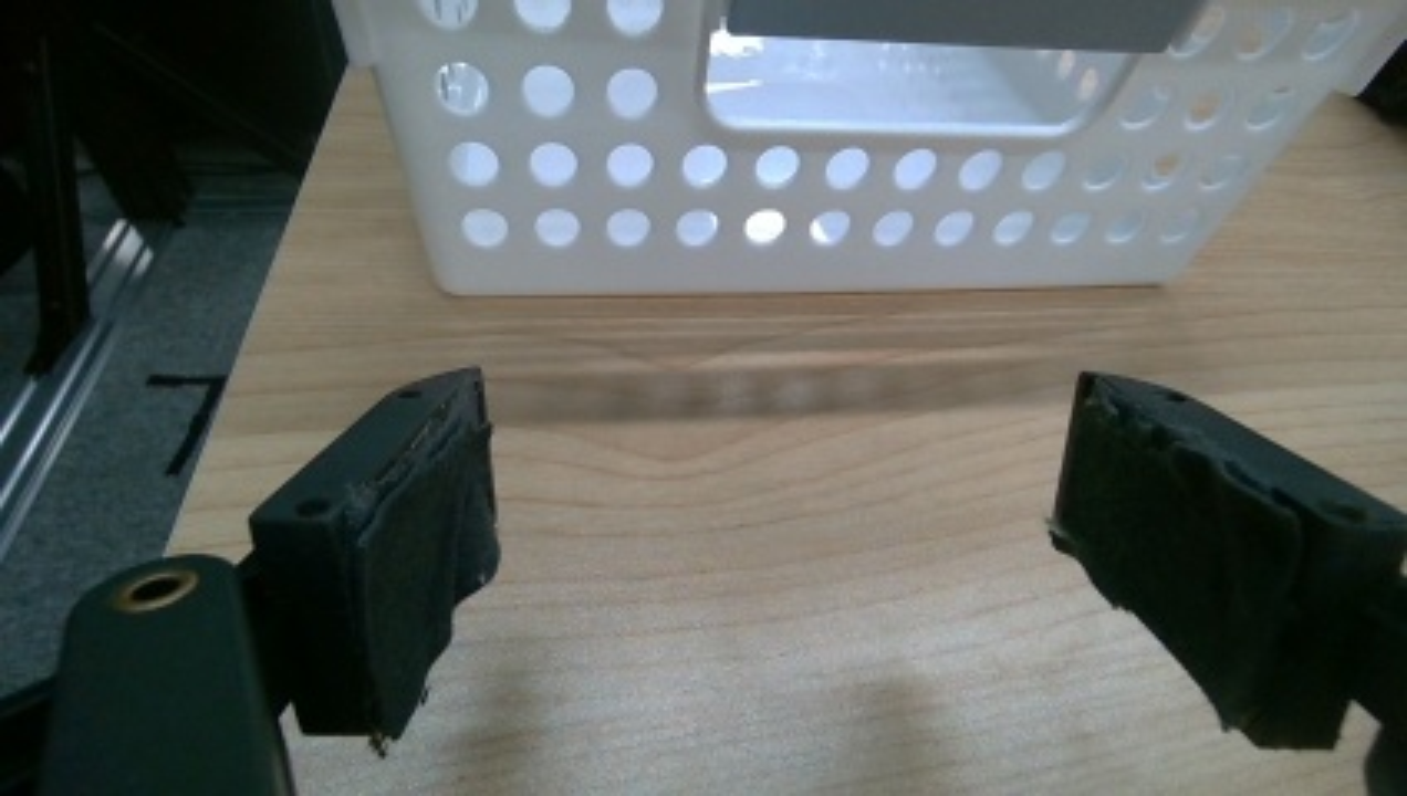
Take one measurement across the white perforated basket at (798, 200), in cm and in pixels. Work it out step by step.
True size ≈ 19.0 cm
Opposite edges: (399, 147), (1282, 147)
Apparent size = 1282 - 399 = 883 px
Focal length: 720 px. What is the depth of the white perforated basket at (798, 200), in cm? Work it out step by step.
Distance from the camera = focal length * true size / apparent size = 720 * 19.0 / 883 = 15.5 cm
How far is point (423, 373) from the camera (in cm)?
15.3
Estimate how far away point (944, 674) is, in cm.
12.0
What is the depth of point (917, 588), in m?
0.130
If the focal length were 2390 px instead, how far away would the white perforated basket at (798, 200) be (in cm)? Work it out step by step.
Distance from the camera = focal length * true size / apparent size = 2390 * 19.0 / 883 = 51.4 cm
